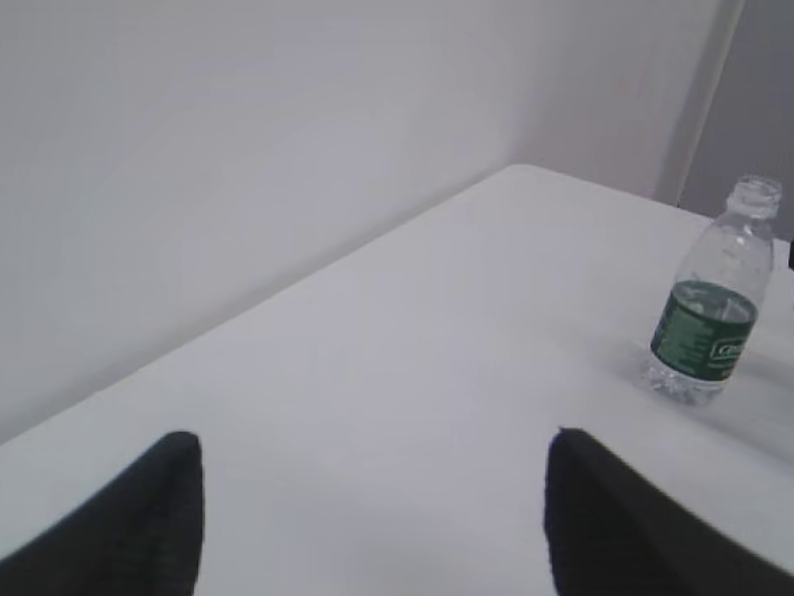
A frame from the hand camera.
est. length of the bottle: 18.1 cm
